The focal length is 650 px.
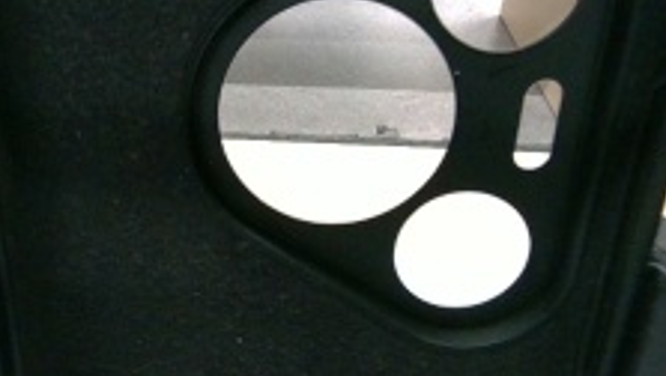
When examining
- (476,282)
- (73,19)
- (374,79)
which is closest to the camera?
(73,19)

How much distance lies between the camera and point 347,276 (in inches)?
3.09

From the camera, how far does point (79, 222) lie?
2.76 inches

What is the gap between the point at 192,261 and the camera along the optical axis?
0.241ft

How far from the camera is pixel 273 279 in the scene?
75 mm

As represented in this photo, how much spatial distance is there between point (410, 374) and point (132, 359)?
0.034 m

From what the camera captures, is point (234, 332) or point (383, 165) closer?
point (234, 332)

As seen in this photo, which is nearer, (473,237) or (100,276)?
(100,276)

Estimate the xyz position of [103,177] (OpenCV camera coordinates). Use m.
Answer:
(-0.025, -0.001, 0.069)

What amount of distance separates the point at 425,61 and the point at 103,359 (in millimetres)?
1680

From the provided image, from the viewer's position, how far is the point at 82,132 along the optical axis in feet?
0.220

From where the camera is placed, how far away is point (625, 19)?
0.232 ft

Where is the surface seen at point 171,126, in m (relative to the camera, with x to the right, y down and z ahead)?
(-0.017, -0.007, 0.068)

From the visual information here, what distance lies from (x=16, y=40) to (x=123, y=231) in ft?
0.077

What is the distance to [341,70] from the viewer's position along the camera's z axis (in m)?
1.637

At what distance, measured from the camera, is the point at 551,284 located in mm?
82

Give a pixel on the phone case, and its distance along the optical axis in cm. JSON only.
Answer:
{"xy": [201, 279], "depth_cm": 7.4}

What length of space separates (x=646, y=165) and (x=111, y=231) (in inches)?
2.32
